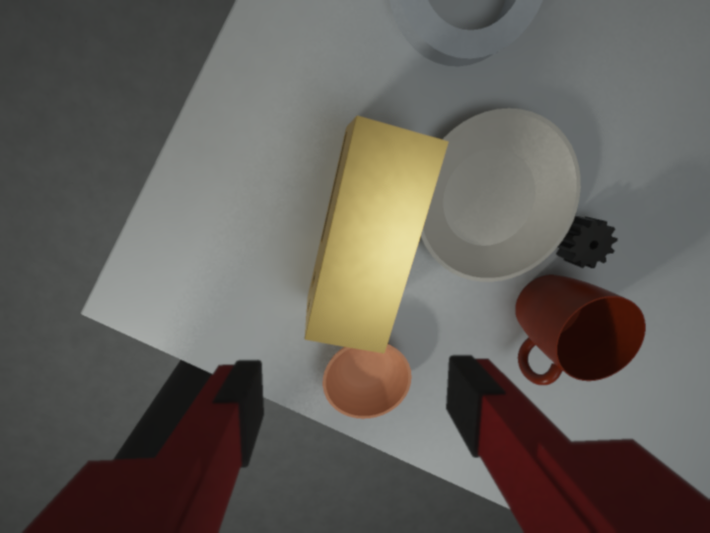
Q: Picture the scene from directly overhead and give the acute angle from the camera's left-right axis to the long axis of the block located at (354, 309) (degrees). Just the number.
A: 76
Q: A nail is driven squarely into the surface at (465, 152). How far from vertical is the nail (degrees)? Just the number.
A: 29
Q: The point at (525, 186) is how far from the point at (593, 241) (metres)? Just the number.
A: 0.082
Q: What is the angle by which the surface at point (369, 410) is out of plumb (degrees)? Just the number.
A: 22
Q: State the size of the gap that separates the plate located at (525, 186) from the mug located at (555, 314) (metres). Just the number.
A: 0.020
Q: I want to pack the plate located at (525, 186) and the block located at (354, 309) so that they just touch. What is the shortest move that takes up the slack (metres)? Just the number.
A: 0.006
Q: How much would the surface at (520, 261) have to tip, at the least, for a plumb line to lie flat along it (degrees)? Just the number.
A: 54
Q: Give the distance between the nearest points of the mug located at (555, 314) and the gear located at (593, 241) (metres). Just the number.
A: 0.011
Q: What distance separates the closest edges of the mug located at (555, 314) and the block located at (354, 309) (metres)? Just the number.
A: 0.136
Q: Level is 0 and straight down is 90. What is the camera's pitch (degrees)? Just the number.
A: 72
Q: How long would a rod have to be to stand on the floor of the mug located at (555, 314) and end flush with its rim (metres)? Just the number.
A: 0.065
